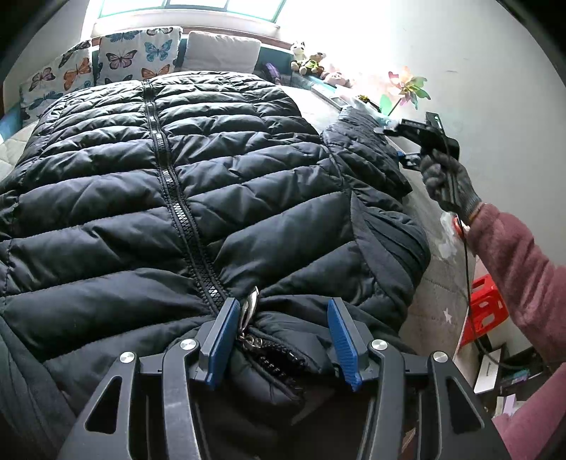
How far off is the spot at x=437, y=87 from whoever took this picture?
89.4 cm
Determine whether the spot at x=205, y=257 is located at a distance greater than 20 cm from the camera. True or false?
false
Find the distance between the spot at x=298, y=341 and the camera.
11.0 cm
nearer the camera? the spot at x=251, y=224 or the spot at x=330, y=75
the spot at x=251, y=224
Camera distance of the spot at x=261, y=109?
26.2 cm
How far does the camera sit from the spot at x=290, y=121?
26.3 cm
